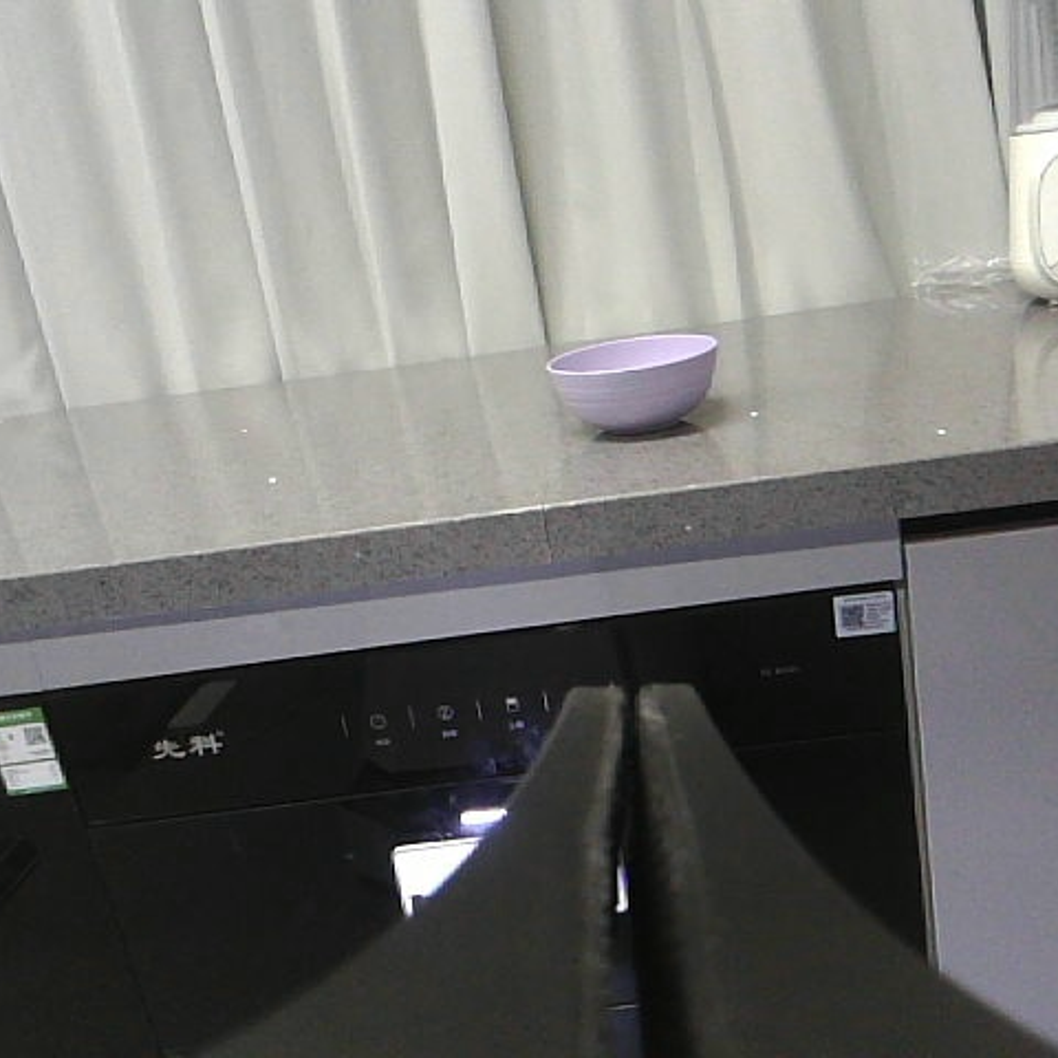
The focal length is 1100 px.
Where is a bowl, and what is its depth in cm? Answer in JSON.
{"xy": [627, 384], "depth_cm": 78.6}
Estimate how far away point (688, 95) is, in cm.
124.6
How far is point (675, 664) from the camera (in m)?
0.746
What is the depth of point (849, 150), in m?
1.244
